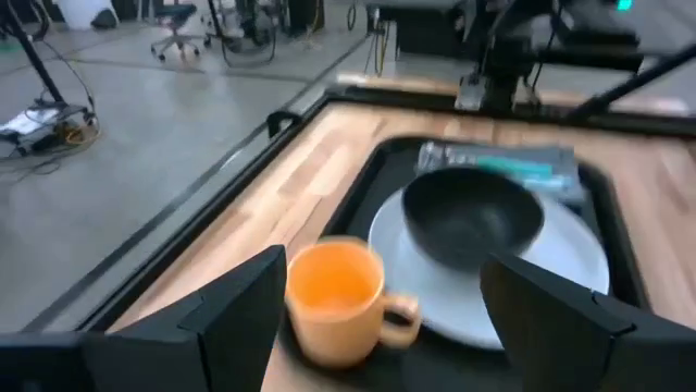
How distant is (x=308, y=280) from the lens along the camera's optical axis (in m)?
0.332

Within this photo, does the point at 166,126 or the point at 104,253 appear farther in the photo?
the point at 166,126

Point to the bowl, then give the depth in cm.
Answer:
(472, 216), 44.5 cm

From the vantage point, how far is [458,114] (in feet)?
2.383

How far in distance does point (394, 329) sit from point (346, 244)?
8.9cm

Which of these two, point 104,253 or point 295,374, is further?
point 104,253

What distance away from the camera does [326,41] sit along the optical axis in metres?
4.211

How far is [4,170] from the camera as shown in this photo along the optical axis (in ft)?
7.597

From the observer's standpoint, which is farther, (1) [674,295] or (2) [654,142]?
(2) [654,142]

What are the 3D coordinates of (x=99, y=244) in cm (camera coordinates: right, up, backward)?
(-124.7, -22.3, -172.8)

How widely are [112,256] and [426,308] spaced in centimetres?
174.0

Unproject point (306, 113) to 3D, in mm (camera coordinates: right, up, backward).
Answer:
(-94, 179, -737)

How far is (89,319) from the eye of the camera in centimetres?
37.2

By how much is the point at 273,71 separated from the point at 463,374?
3.615 m

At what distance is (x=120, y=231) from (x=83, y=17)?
15.535 feet

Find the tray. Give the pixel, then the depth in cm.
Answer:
(368, 186), 54.7 cm

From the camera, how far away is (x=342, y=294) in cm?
35.5

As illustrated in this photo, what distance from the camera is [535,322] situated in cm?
7.8

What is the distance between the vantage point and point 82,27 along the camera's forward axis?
5.202 m
